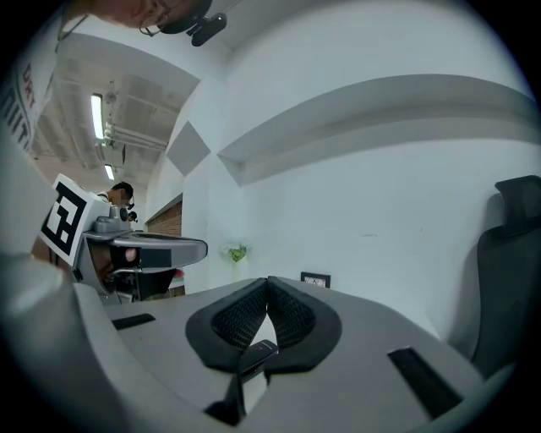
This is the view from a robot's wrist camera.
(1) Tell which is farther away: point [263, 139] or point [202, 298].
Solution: Point [263, 139].
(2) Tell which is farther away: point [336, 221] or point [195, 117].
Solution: Point [195, 117].
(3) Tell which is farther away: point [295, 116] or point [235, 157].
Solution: Point [235, 157].
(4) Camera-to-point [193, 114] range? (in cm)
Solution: 49.4 cm.
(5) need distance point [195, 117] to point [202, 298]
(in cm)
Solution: 77.6 cm.
